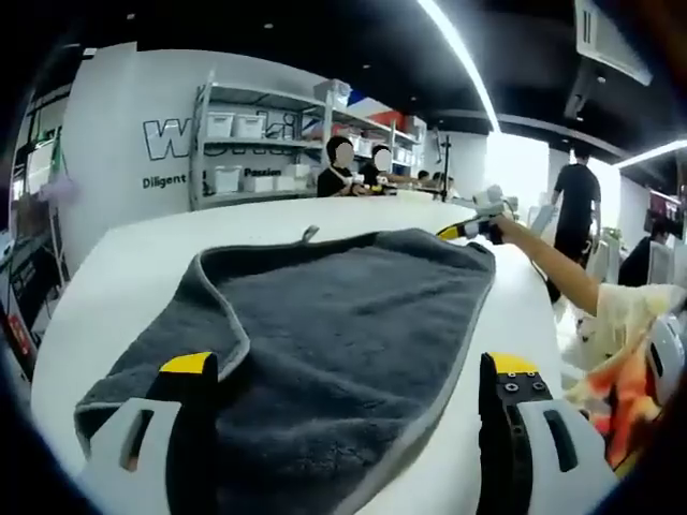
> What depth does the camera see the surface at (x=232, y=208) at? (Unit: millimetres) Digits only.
859
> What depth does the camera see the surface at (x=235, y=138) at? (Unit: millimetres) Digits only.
1710
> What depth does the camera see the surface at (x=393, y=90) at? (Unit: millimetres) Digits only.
3395
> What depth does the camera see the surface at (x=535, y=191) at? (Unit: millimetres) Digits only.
3828
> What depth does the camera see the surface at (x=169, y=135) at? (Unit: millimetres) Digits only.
1595
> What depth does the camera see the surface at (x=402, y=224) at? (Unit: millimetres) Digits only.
714
